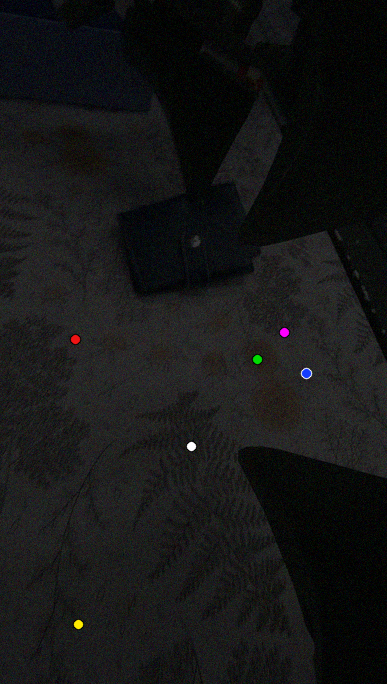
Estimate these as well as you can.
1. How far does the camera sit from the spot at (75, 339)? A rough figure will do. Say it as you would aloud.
ten inches
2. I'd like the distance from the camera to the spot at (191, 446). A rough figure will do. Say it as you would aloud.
nine inches
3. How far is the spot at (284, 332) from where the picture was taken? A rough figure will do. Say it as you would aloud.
twelve inches
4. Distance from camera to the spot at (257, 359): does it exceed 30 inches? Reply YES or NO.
NO
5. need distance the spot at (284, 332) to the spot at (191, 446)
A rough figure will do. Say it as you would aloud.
five inches
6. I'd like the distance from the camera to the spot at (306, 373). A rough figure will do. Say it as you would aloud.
eleven inches
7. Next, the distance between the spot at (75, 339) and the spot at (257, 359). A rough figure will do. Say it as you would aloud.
six inches
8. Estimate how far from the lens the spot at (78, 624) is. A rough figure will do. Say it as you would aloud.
seven inches
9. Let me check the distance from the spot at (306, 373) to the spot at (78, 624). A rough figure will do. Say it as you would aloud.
nine inches
